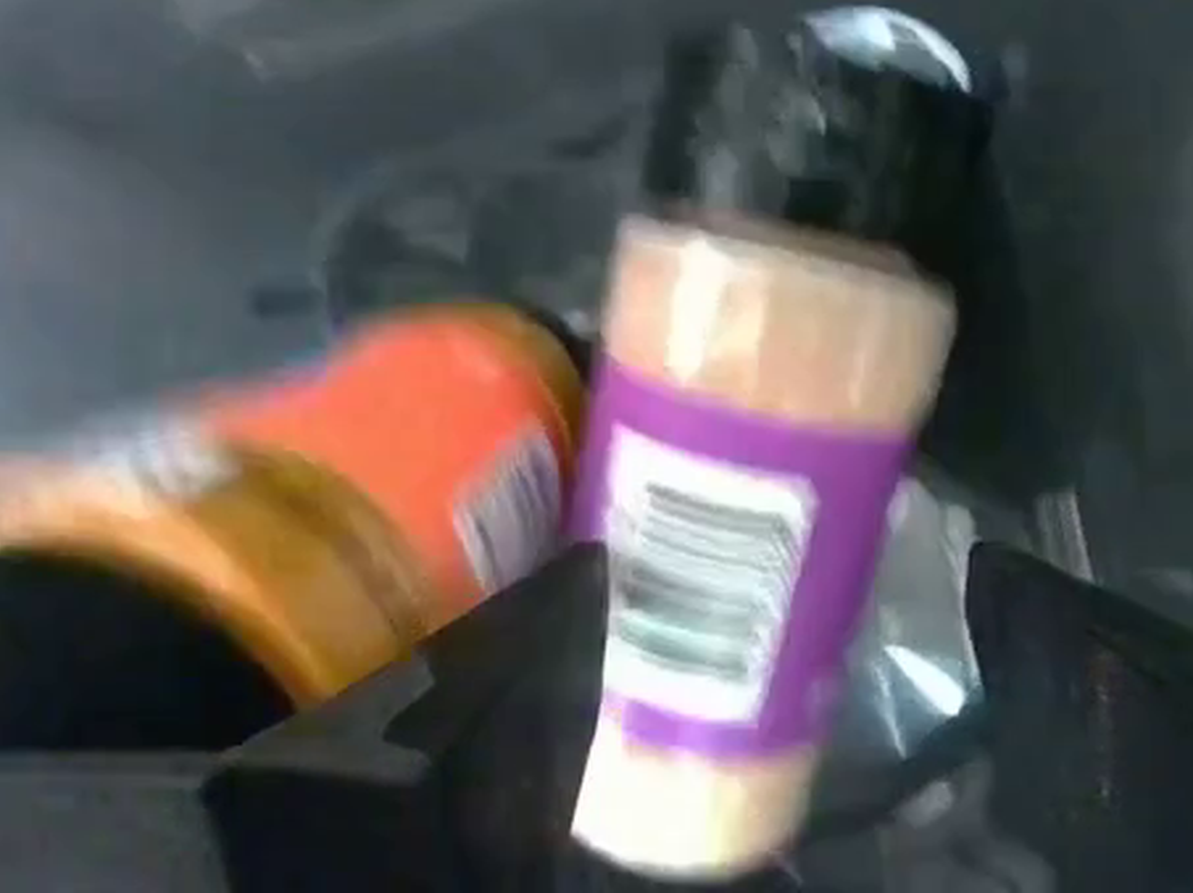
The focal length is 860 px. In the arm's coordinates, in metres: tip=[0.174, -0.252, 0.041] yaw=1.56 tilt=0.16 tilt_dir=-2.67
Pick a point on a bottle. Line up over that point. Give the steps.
Bottle: pixel (743, 446)
Spot straight below the gripper: (792, 575)
Error right in the picture ≈ -0.005 m
Error up in the picture ≈ 0.019 m
Picture right, in the arm's axes = (cos(yaw), sin(yaw)) = (cos(1.56), sin(1.56)) = (0.011, 1.000)
Picture up, in the arm's axes = (-sin(yaw), cos(yaw)) = (-1.000, 0.011)
Move = error right × picture right + error up × picture up = -0.005 × (0.011, 1.000) + 0.019 × (-1.000, 0.011) = (-0.019, -0.005) m
New position = tip + move = (0.174, -0.252) + (-0.019, -0.005) = (0.155, -0.257) m
Distance to move = √((-0.019)² + (-0.005)²) = 0.01965 m
Lined up before the move (within 0.02 m)? 0.01965 < 0.02, so yes
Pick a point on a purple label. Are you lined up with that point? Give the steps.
Purple label: pixel (733, 499)
Spot straight below the gripper: (792, 575)
Error right in the picture ≈ -0.007 m
Error up in the picture ≈ 0.013 m
Picture right, in the arm's axes = (cos(yaw), sin(yaw)) = (cos(1.56), sin(1.56)) = (0.011, 1.000)
Picture up, in the arm's axes = (-sin(yaw), cos(yaw)) = (-1.000, 0.011)
Move = error right × picture right + error up × picture up = -0.007 × (0.011, 1.000) + 0.013 × (-1.000, 0.011) = (-0.013, -0.007) m
New position = tip + move = (0.174, -0.252) + (-0.013, -0.007) = (0.161, -0.259) m
Distance to move = √((-0.013)² + (-0.007)²) = 0.015 m
Lined up (within 0.02 m)? 0.015 < 0.02, so yes
